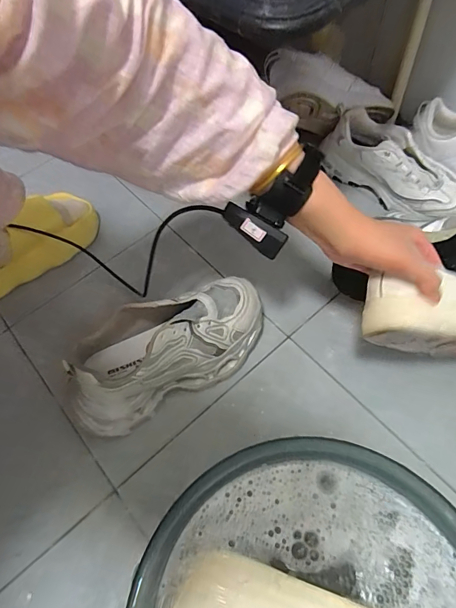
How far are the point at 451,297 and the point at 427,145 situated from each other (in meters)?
0.379

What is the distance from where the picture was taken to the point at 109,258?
0.646m

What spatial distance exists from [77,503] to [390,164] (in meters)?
0.658

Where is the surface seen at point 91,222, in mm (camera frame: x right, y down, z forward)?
(-231, -137, 662)

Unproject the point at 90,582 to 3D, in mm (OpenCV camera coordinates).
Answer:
(-153, 309, 435)

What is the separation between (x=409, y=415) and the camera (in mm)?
503

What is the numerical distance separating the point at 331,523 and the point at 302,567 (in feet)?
0.149

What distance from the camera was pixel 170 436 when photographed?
50.4 cm

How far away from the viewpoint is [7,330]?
0.603m

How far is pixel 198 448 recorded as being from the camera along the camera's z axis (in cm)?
49.8

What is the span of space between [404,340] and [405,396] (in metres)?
0.131

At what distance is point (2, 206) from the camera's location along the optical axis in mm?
400

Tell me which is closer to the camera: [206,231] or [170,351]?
[170,351]

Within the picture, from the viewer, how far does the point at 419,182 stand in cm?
61.8

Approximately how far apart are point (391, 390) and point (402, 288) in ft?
0.612

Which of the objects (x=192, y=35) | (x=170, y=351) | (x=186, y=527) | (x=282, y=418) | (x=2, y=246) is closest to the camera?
(x=192, y=35)

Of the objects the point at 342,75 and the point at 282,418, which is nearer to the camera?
the point at 282,418

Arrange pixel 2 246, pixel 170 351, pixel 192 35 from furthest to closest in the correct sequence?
pixel 2 246
pixel 170 351
pixel 192 35

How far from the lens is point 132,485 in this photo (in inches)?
18.99

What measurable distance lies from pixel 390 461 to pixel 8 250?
22.96 inches

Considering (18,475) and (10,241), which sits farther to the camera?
(10,241)

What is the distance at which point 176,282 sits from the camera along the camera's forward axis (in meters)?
0.650

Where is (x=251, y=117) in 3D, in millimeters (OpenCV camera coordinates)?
(19, -152, 320)
